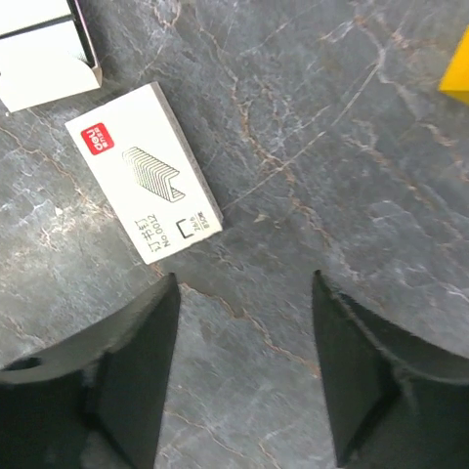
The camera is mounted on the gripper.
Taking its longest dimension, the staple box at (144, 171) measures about 0.05 m.
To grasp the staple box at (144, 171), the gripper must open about 0.03 m.
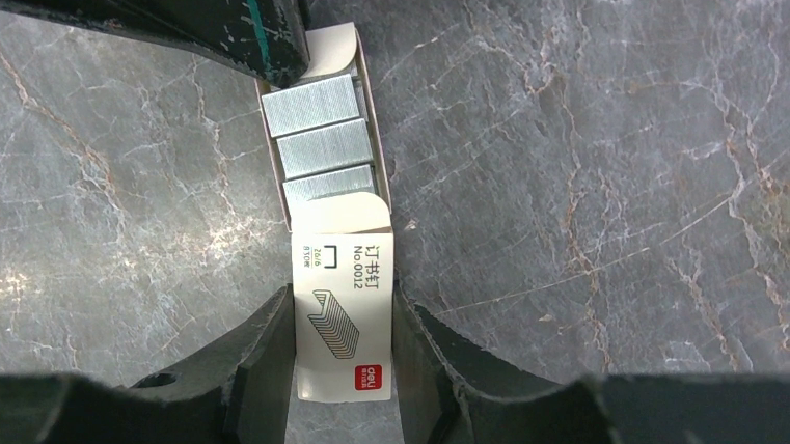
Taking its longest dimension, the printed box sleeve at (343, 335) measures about 0.07 m.
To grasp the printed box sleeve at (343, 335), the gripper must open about 0.03 m.
